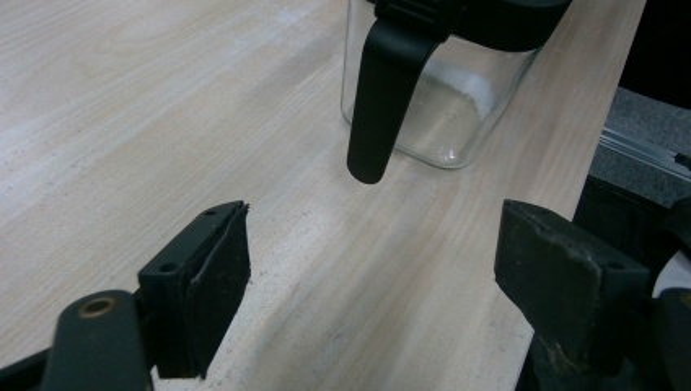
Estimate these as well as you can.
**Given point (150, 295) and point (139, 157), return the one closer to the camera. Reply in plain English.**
Point (150, 295) sits closer.

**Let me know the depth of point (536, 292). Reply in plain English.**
That's 8.1 centimeters.

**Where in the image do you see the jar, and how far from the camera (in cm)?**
(444, 105), 14.2 centimeters

